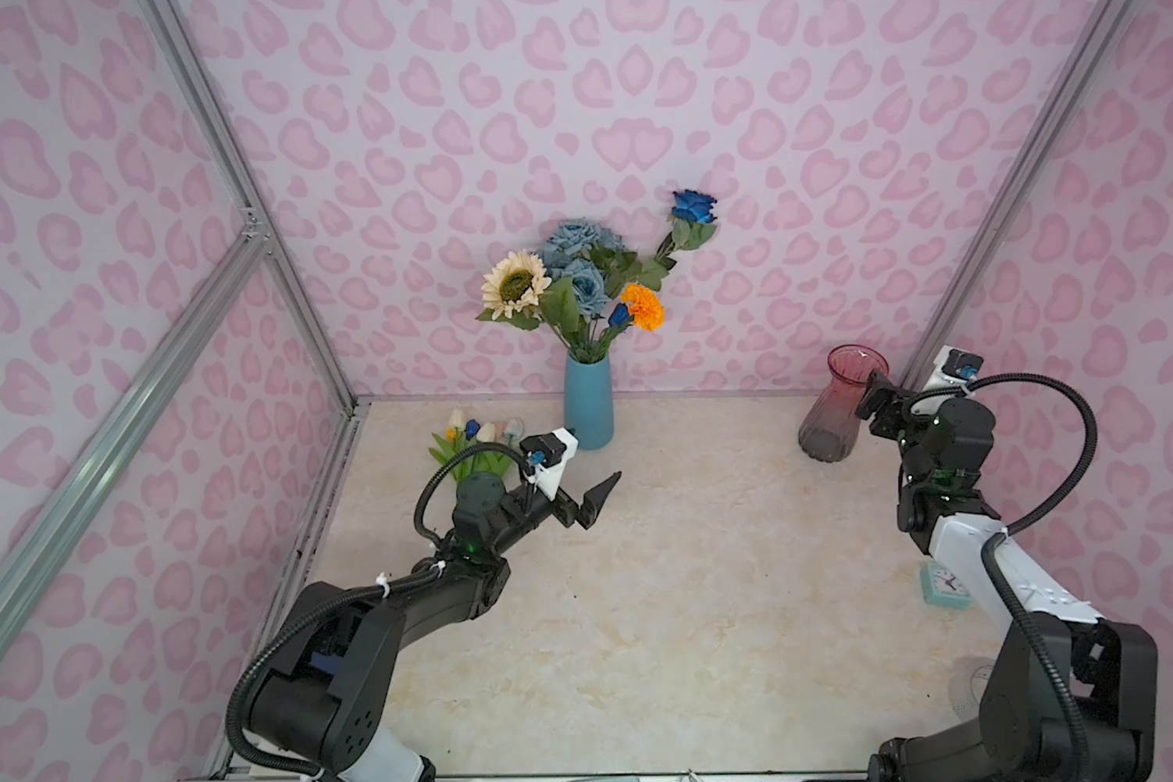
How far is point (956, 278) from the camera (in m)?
1.054
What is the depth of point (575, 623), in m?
0.918
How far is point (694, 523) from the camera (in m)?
1.033
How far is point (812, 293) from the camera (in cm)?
108.0
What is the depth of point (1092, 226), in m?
0.817
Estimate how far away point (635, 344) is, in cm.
116.9
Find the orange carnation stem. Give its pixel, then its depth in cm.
(647, 311), 86.9 cm
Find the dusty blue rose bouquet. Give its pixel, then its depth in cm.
(593, 282), 88.8 cm
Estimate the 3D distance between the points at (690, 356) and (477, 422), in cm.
45.1
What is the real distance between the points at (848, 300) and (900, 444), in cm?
44.3
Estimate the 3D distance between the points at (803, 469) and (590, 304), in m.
0.539
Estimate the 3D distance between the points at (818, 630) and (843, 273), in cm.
62.5
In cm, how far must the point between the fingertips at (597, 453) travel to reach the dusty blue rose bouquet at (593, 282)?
26.7
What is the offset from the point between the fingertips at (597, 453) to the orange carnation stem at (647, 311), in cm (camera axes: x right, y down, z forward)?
7.4, -21.1, 4.5
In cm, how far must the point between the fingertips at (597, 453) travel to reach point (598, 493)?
8.3
